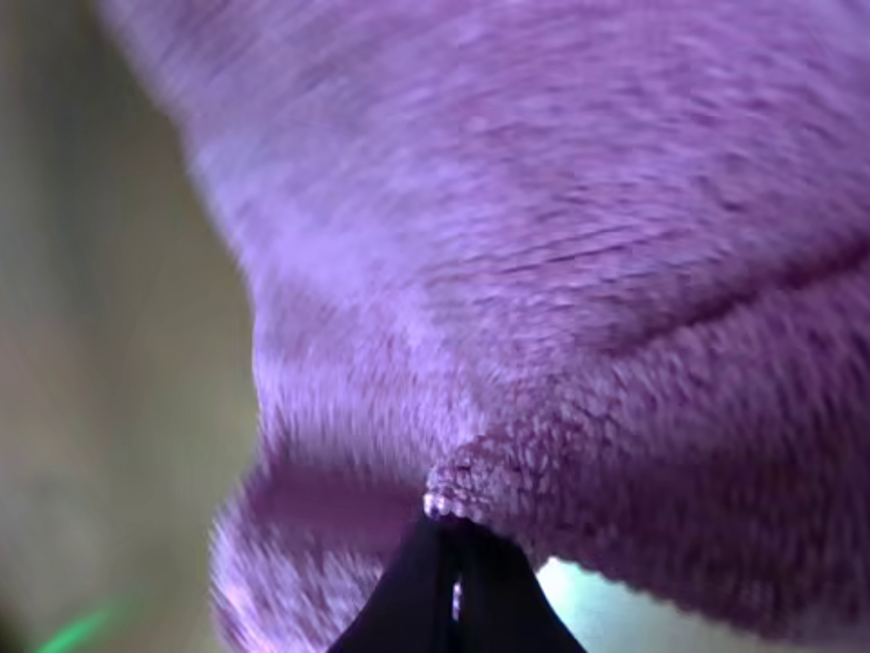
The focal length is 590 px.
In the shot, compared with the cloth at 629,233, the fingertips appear lower.
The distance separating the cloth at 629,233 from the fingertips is 7 centimetres.
